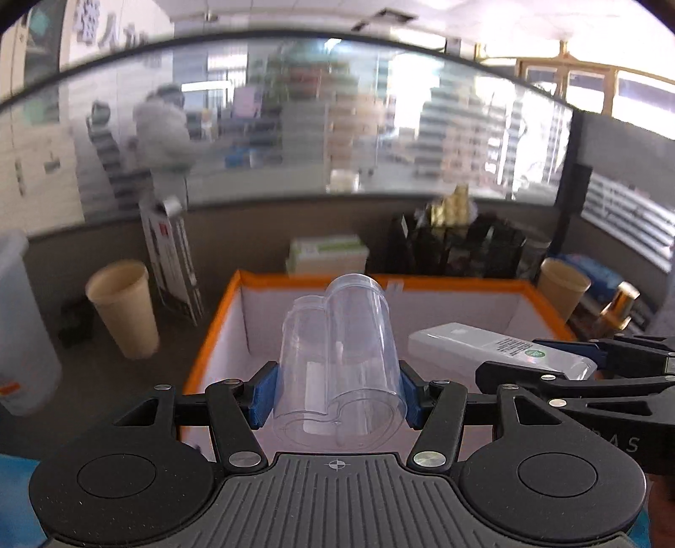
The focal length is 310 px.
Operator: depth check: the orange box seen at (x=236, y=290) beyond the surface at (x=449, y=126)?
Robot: no
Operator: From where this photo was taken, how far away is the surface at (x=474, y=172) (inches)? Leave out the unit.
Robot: 17.0
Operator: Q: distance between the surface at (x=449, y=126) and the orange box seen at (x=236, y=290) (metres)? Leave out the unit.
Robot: 0.357
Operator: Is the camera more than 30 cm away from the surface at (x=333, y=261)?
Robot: yes
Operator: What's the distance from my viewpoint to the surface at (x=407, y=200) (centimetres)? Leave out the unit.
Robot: 42.1
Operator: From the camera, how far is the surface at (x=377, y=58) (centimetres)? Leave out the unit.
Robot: 30.9
